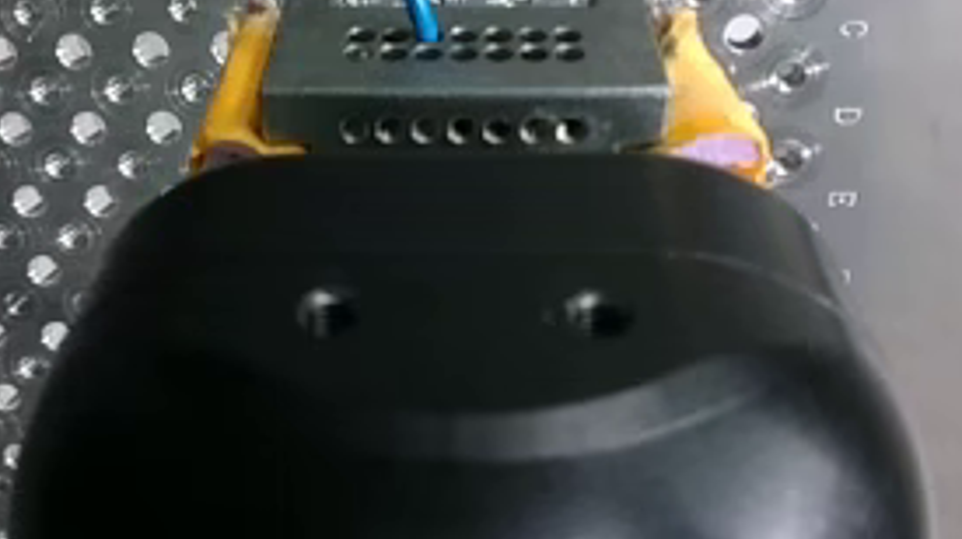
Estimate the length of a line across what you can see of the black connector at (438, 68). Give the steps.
Real size: about 4.7 cm
Edge pixels: (267, 68), (662, 68)
Size in pixels = 662 - 267 = 395 px
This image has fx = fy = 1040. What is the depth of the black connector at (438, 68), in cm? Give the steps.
Distance from the camera = focal length * real size / size in pixels = 1040 * 4.7 / 395 = 12.4 cm
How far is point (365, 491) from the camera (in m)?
0.066
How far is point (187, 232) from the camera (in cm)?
8.6
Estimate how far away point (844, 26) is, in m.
0.229
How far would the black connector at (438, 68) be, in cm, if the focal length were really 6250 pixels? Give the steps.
Distance from the camera = focal length * real size / size in pixels = 6250 * 4.7 / 395 = 74.4 cm
